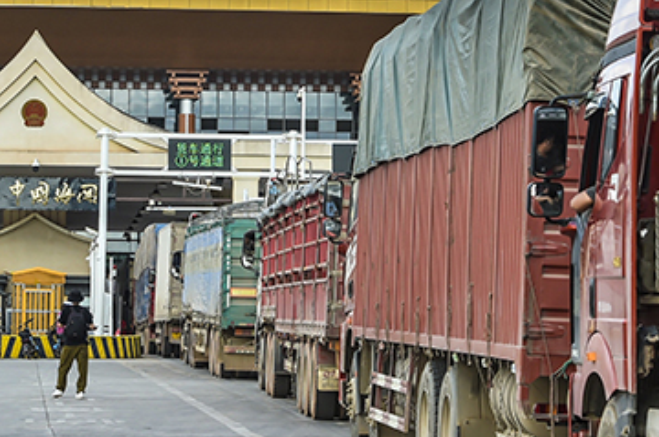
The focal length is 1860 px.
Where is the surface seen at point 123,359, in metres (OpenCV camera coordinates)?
(-6.06, 4.14, 54.97)

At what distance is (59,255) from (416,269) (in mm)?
54305

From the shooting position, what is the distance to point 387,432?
65.6 ft

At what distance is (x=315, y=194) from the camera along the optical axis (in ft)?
90.4

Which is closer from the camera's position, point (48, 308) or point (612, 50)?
point (612, 50)

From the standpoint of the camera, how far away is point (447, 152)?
1660 cm

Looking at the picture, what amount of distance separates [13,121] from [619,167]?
182ft

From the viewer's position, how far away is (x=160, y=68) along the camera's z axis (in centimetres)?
7449

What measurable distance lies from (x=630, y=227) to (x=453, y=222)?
5846 millimetres

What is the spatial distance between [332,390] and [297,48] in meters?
48.2

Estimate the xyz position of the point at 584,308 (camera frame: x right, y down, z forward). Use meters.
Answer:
(1.60, 0.56, 11.70)

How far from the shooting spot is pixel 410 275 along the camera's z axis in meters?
18.0

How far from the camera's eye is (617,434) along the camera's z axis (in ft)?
34.8

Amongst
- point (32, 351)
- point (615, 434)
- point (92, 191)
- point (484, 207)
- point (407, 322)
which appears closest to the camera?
point (615, 434)

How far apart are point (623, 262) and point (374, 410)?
9.58 meters

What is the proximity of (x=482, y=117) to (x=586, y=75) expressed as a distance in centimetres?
161

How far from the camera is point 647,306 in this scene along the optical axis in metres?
10.3

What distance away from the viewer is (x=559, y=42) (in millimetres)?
13653

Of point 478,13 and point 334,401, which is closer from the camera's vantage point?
point 478,13

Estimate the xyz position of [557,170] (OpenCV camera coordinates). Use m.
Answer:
(1.40, -0.29, 11.42)

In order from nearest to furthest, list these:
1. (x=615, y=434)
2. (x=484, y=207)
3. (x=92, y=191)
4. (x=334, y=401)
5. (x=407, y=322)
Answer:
(x=615, y=434) → (x=484, y=207) → (x=407, y=322) → (x=334, y=401) → (x=92, y=191)

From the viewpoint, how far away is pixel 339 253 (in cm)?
2493

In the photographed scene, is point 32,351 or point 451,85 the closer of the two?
point 451,85
